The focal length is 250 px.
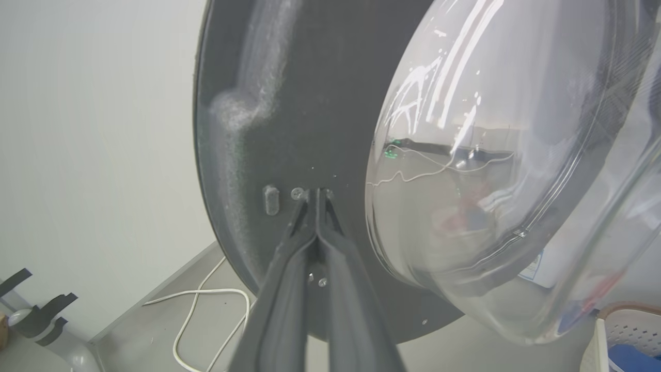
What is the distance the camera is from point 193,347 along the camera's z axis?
1.704ft

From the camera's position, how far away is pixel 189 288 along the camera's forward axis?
26.17 inches

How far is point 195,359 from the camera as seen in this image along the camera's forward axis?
0.499m
